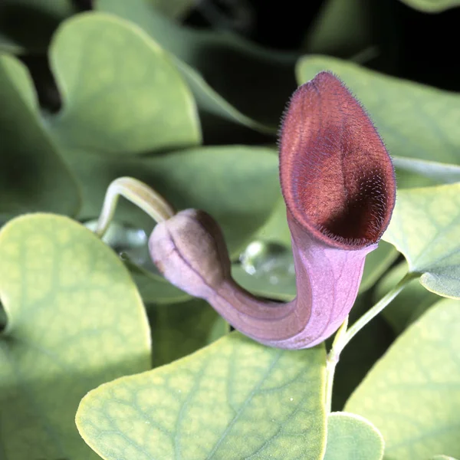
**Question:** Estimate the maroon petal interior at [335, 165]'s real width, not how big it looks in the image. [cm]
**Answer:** I'd estimate 1.1 centimetres.

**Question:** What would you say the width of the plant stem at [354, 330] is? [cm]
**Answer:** Roughly 0.2 centimetres.

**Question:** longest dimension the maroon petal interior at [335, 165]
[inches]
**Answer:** It measures roughly 0.7 inches.

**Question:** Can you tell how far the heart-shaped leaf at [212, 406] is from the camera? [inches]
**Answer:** I'd say 4.2 inches.

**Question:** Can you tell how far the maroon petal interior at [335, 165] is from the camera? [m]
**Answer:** Close to 0.099 metres.

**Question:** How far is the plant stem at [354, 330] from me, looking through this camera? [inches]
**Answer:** The camera is 4.2 inches from the plant stem at [354, 330].

